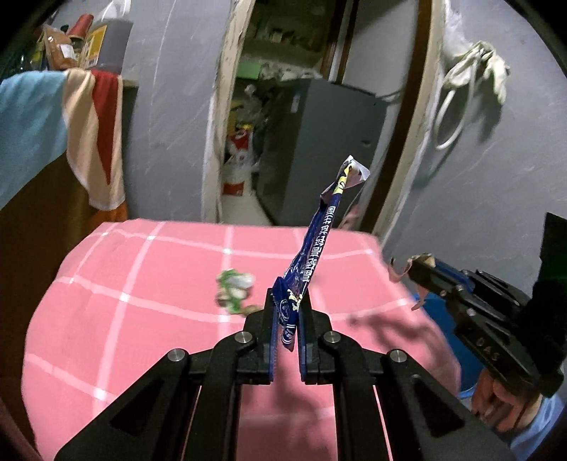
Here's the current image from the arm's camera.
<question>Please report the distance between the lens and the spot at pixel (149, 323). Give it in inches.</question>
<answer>6.3</answer>
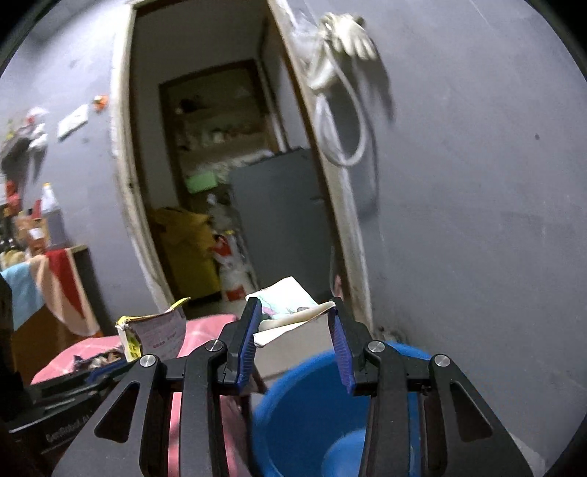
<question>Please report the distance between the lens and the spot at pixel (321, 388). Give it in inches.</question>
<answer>13.1</answer>
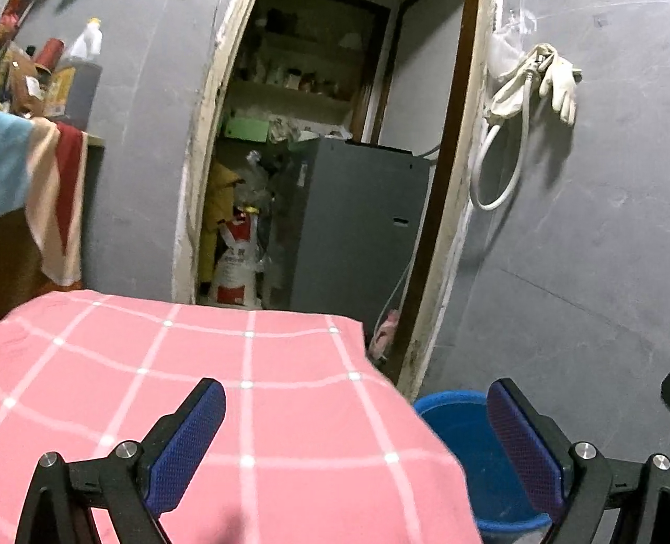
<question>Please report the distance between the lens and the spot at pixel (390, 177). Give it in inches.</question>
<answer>46.6</answer>
